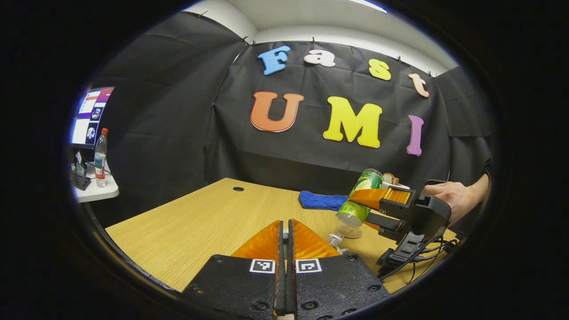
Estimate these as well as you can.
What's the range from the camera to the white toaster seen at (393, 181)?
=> about 520mm
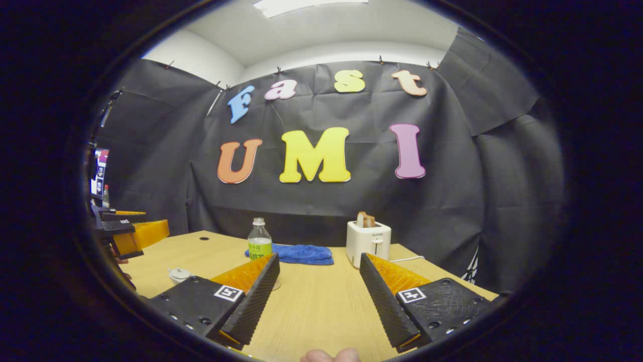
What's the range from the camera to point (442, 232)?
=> about 502mm
